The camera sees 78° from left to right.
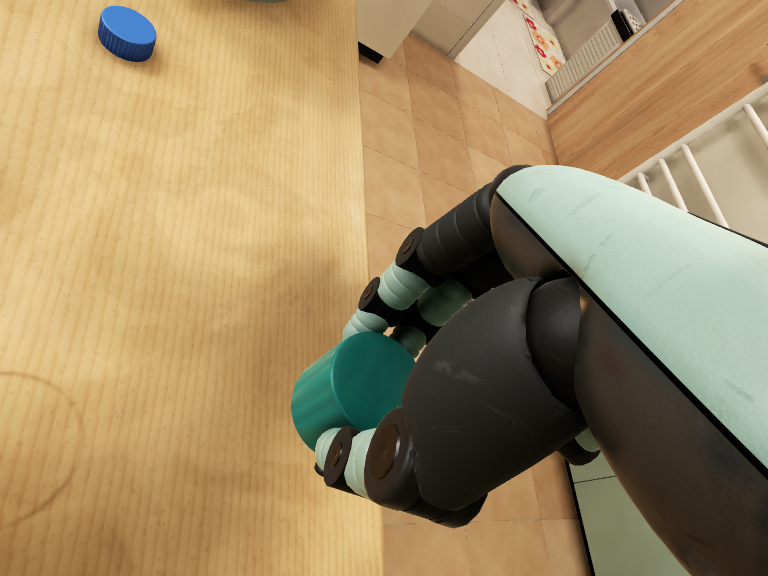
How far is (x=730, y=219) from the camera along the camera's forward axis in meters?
1.32

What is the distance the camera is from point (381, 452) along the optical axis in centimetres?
10.4

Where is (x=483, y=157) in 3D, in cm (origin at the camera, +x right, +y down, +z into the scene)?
(47.6, -62.5, 227.1)

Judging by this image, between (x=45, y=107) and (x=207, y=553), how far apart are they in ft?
0.87

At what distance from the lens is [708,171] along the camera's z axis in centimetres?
140.0

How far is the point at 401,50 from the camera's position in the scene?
2.27m

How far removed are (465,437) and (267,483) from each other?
20.8 cm

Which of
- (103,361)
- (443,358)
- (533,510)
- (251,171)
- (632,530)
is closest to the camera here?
(443,358)

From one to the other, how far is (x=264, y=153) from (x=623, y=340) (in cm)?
34.4

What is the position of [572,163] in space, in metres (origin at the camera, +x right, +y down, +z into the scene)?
(1.055, -0.697, 2.654)

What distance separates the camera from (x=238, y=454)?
10.07 inches

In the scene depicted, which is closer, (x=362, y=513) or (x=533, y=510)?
(x=362, y=513)

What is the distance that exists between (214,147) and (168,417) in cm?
19.2

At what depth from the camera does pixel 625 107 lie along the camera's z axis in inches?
96.85

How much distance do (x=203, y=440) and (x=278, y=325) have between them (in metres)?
0.08

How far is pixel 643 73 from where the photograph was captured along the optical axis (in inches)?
95.60

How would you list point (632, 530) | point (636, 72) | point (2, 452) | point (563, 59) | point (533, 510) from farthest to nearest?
point (563, 59) → point (636, 72) → point (533, 510) → point (632, 530) → point (2, 452)

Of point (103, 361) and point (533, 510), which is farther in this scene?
point (533, 510)

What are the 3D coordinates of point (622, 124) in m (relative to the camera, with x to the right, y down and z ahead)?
(1.229, -0.842, 2.444)

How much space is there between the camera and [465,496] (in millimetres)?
92

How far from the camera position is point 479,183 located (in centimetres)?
214.1

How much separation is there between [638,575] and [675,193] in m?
1.08

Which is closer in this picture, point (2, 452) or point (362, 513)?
point (2, 452)
